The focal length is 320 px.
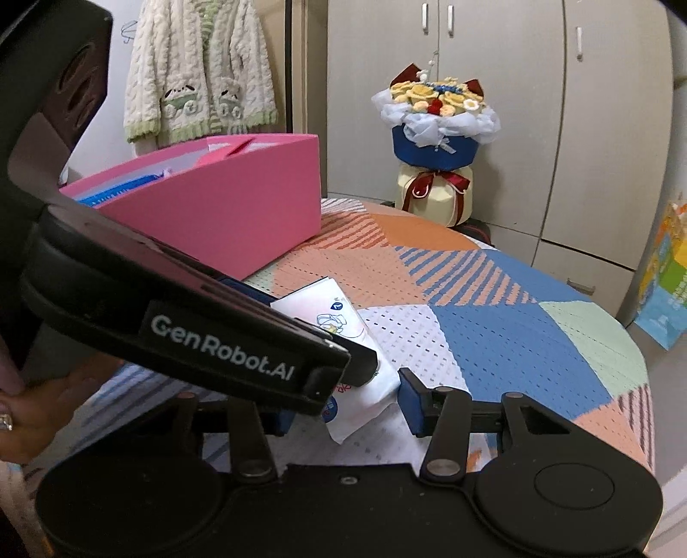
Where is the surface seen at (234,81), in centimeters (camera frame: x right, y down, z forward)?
(-40.6, -79.8, 89.3)

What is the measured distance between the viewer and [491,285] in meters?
0.29

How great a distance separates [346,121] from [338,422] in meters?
0.99

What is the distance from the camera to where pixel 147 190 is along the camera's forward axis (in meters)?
0.17

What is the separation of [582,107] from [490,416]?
91.5 centimetres

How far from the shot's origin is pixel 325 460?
147 mm

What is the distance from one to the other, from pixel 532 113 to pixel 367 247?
2.310 ft

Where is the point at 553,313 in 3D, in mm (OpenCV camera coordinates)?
(194, 10, 258)

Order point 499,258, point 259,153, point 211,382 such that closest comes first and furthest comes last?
point 211,382, point 259,153, point 499,258

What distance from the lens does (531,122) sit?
25.45 inches

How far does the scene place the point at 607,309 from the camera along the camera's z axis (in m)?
0.77

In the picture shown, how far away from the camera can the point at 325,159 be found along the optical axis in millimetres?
1170

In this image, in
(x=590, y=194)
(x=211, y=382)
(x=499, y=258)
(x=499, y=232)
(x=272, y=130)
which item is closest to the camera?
(x=211, y=382)

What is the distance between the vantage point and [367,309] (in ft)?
0.80

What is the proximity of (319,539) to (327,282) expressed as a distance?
15.3 centimetres

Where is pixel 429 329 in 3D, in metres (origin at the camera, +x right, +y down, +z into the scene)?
(0.060, 0.018, 0.228)

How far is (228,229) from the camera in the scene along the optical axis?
242 millimetres

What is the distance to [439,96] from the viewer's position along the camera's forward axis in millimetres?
545

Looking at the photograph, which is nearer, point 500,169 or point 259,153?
point 259,153

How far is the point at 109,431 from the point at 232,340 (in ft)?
0.53

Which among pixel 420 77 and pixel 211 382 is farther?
pixel 420 77

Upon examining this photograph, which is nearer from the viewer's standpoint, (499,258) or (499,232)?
(499,258)

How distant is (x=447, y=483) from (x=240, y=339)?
0.05 m
